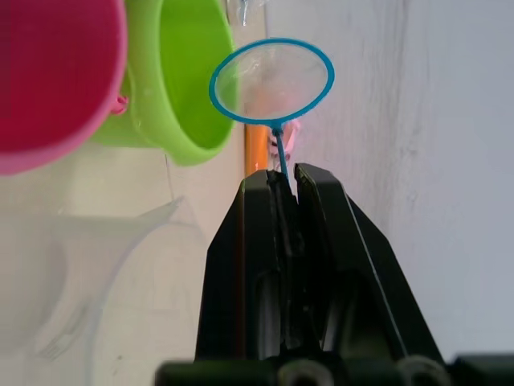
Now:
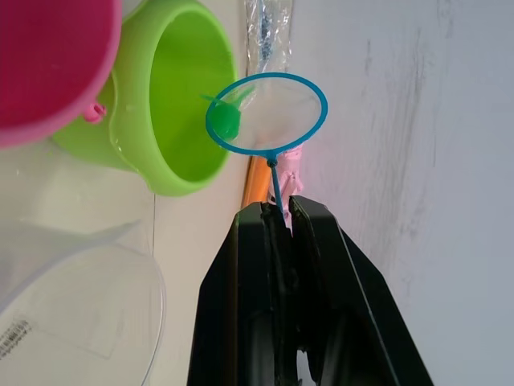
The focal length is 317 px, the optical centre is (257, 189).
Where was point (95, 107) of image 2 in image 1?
[119, 99]
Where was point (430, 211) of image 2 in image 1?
[427, 129]
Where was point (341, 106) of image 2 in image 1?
[328, 35]
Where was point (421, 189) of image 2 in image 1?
[416, 108]
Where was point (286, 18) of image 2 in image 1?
out of view
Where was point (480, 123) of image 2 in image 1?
[472, 30]
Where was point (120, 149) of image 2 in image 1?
[143, 131]
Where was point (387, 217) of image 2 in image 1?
[386, 141]
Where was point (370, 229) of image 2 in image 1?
[371, 156]
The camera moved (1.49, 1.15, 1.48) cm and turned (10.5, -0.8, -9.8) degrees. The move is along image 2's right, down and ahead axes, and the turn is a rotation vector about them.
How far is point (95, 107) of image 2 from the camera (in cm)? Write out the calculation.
Same point in image 1: (119, 99)
Lens distortion: small
Without the rotation = (119, 99) rotated by (-10.5, 0.8, 9.8) degrees = (141, 139)
Parallax in x = 141 - 95 = 46 px
Pixels from centre = 141 - 257 = -116 px
Depth = (focal length · move right - pixels from centre · move ahead) / parallax = (317 · 1.49 - (-116) · 1.48) / 46 = (472.33 - (-171.68)) / 46 = 644.01 / 46 = 14.0 cm
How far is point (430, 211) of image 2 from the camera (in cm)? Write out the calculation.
Same point in image 1: (427, 129)
Lens distortion: small
Without the rotation = (427, 129) rotated by (-10.5, 0.8, 9.8) degrees = (434, 217)
Parallax in y = 217 - 211 = 6 px, too small to triangulate
Depth ≈ 56.1 cm
